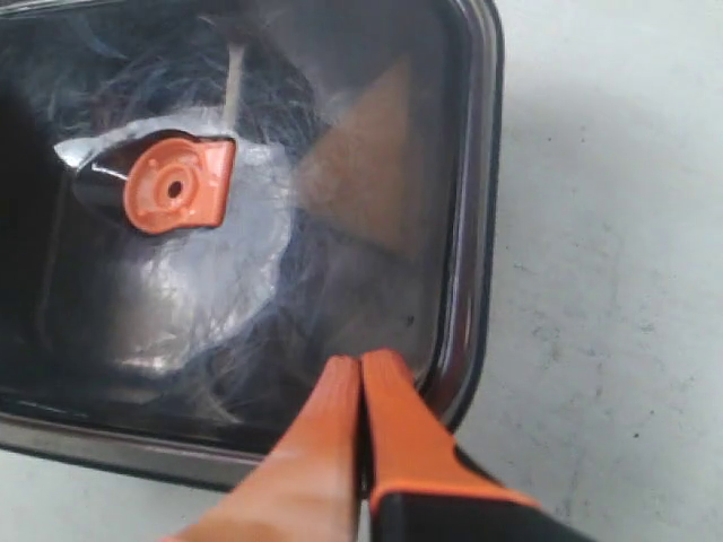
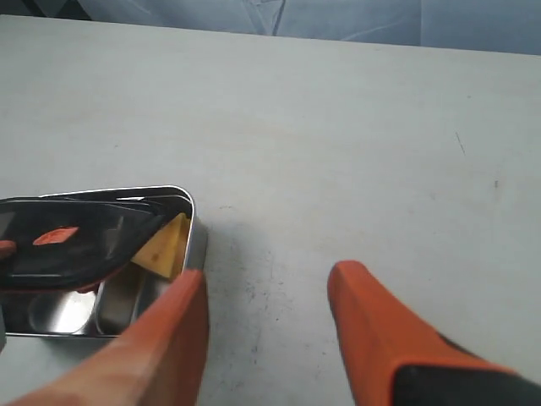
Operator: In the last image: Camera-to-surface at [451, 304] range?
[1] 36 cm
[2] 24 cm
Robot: 1
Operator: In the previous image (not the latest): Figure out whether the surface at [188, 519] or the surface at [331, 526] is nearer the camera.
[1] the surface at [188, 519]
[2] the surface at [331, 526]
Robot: 2
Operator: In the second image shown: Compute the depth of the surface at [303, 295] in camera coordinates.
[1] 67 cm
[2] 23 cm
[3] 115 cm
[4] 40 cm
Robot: 4
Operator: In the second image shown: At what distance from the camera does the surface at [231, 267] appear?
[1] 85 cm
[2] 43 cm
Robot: 2
